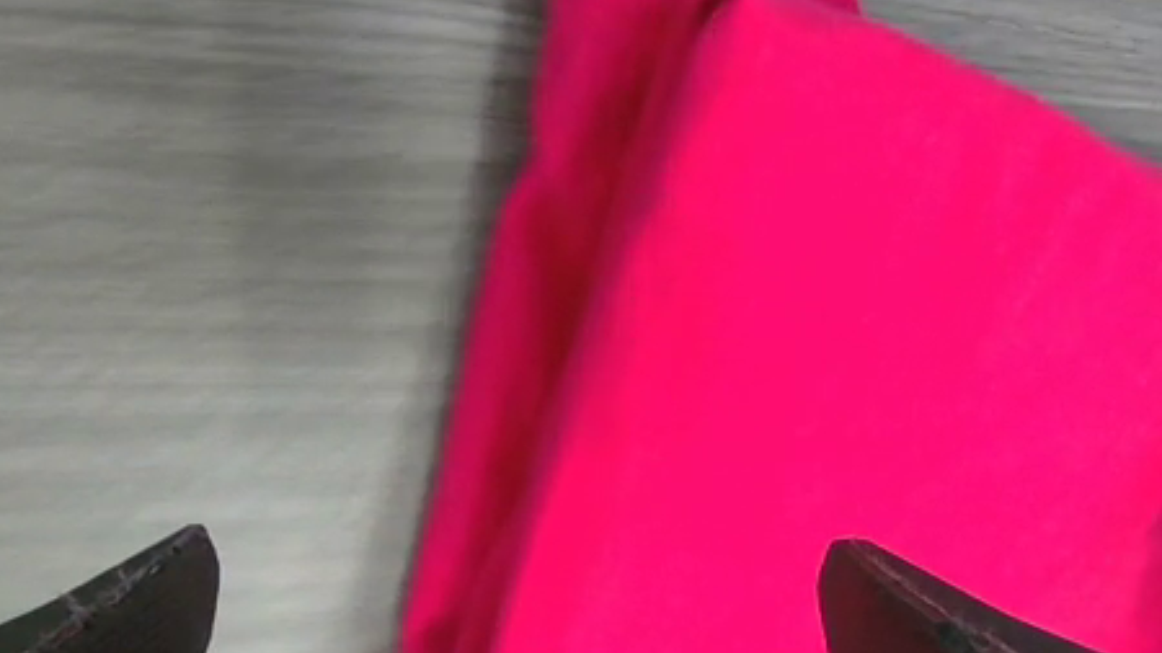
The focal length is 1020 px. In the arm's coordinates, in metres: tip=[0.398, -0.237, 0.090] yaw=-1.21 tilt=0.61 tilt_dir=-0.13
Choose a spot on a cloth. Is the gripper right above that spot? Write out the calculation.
Cloth: at (819, 290)
Where the gripper would land: (422, 400)
Offset right in the image: about 0.077 m
Offset up in the image: about 0.025 m
Image right, in the arm's axes = (cos(yaw), sin(yaw)) = (cos(-1.21), sin(-1.21)) = (0.353, -0.936)
Image up, in the arm's axes = (-sin(yaw), cos(yaw)) = (0.936, 0.353)
Move = offset right * image right + offset up * image up = 0.077 * (0.353, -0.936) + 0.025 * (0.936, 0.353) = (0.051, -0.063) m
Target = tip + move = (0.398, -0.237) + (0.051, -0.063) = (0.449, -0.300) m
Length of the move = sqrt(0.051^2 + (-0.063)^2) = 0.081 m
Lined up (within 0.02 m)? 0.081 >= 0.02, so no
